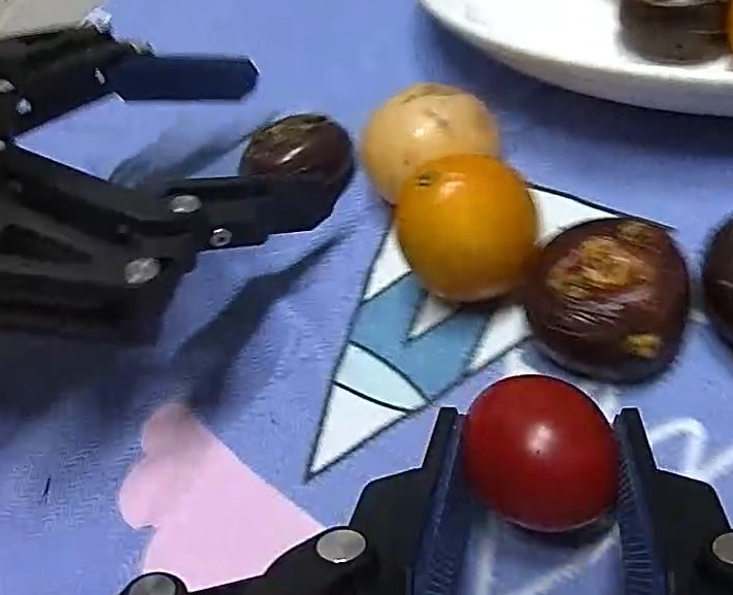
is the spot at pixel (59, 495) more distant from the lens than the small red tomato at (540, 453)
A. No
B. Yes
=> B. Yes
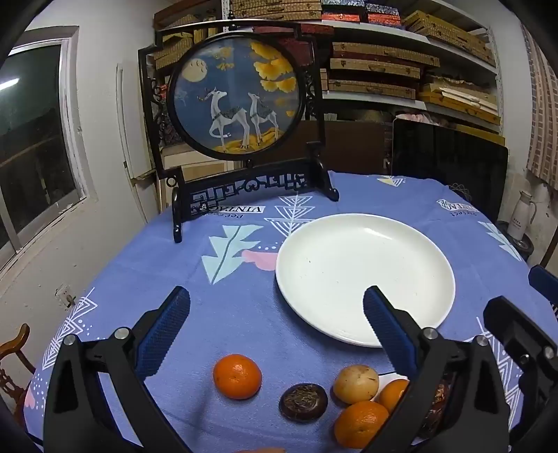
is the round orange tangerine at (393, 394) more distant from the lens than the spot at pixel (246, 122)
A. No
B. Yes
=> A. No
